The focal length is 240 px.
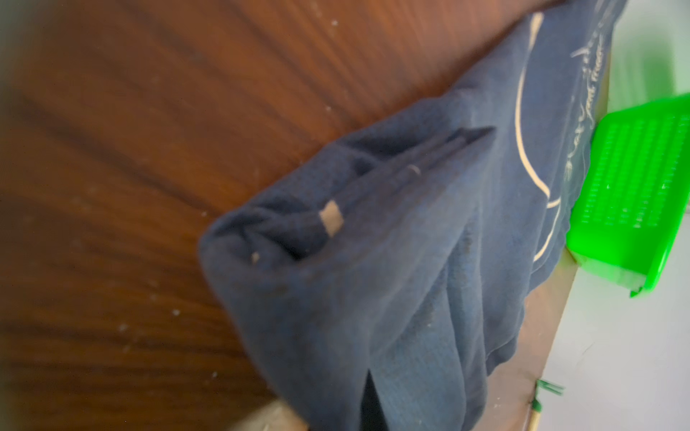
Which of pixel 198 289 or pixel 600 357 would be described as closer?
pixel 198 289

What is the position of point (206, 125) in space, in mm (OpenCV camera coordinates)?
(-33, -22, 58)

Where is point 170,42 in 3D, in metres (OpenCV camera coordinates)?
(-0.037, -0.036, 0.051)

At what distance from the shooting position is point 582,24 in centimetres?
13.9

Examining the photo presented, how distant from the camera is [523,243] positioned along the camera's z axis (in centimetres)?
17.2

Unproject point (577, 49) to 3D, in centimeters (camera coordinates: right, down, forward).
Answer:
(13.8, -9.7, 14.3)

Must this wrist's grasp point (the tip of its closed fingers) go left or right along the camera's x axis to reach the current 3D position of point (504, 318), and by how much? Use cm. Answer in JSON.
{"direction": "right", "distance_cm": 12.2}

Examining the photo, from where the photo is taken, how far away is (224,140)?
0.200ft

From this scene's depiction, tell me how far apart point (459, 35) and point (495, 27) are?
3.5 cm

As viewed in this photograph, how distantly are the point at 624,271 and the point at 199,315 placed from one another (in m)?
0.51

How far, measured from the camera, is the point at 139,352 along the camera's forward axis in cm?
5.9

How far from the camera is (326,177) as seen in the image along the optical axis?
0.239ft

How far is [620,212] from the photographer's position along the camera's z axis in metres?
0.31

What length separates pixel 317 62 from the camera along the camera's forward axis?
7.2 cm

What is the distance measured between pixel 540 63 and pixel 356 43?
0.395 feet

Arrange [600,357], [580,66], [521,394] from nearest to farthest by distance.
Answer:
[580,66] → [521,394] → [600,357]

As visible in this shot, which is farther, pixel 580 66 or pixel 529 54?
pixel 580 66

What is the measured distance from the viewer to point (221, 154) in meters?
0.06

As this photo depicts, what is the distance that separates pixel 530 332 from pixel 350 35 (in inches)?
18.20

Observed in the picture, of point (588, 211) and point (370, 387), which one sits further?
point (588, 211)

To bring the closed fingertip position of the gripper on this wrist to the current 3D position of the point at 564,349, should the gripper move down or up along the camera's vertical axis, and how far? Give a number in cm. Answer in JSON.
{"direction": "down", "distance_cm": 21.6}

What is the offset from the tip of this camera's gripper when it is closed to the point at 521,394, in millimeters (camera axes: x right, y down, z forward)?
(320, 236, 338)

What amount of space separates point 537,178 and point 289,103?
0.17 m

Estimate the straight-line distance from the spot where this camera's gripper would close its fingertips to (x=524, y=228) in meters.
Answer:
0.15

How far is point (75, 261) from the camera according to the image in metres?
0.05

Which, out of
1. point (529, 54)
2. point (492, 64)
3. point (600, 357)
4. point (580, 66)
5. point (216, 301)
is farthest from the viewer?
point (600, 357)

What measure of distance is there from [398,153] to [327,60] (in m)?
0.04
